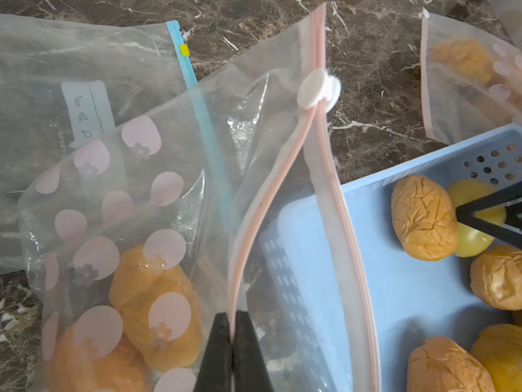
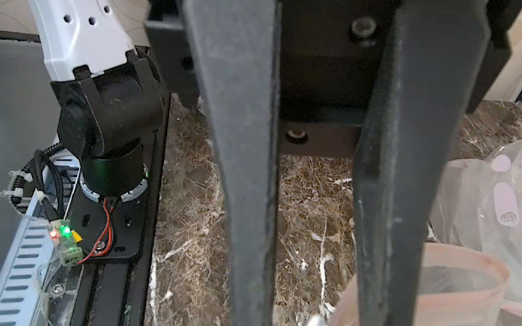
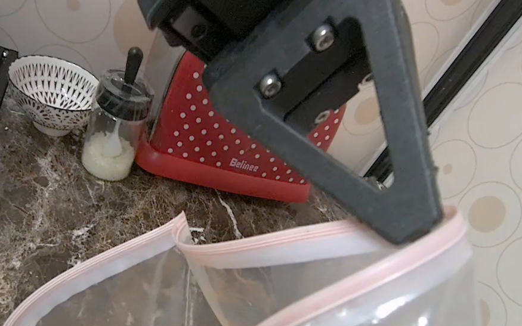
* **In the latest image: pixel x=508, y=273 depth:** 675 mm
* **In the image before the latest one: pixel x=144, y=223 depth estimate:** 448 mm
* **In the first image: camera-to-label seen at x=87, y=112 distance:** 231 mm
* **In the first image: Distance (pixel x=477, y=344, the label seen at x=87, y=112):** 461 mm
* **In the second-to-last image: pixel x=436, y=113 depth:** 84 mm
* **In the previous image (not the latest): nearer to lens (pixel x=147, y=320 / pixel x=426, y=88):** Pixel x=426, y=88
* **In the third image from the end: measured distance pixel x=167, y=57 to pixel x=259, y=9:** 170 mm
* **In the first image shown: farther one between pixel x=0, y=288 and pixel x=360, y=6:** Pixel x=360, y=6
